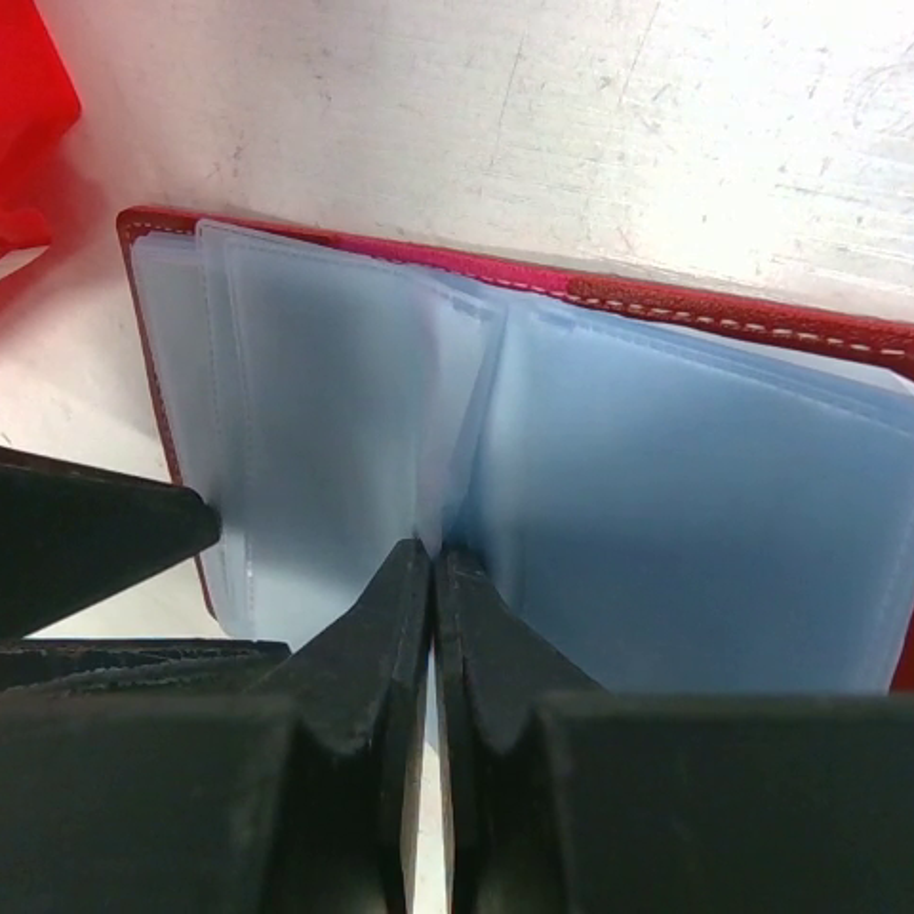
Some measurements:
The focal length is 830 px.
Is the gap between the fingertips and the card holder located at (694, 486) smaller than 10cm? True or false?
true
